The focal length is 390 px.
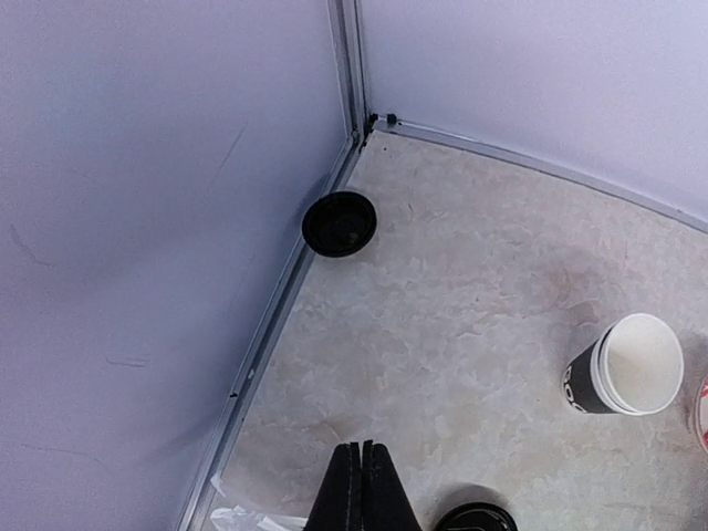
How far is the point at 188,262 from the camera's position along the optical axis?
12.27 inches

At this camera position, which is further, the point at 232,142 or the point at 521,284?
the point at 521,284

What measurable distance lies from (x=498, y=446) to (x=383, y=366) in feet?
0.49

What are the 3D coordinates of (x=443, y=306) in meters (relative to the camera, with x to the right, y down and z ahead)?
(0.098, 0.045, 0.427)

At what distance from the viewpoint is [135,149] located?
0.22m

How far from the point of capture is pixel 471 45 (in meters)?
0.41

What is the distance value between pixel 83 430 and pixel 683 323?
649mm

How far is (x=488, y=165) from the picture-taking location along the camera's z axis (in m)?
0.51

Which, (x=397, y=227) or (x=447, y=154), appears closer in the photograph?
(x=397, y=227)

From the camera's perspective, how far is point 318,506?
0.215ft

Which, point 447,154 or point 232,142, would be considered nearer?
point 232,142

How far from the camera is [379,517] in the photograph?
6.1 cm

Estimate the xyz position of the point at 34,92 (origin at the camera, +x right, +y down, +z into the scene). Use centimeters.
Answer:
(-16.0, -8.7, 13.5)

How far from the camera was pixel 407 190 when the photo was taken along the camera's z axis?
0.50 metres

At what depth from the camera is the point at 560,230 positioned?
0.45 metres

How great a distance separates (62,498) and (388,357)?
1.115 ft

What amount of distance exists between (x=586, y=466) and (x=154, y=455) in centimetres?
44.5
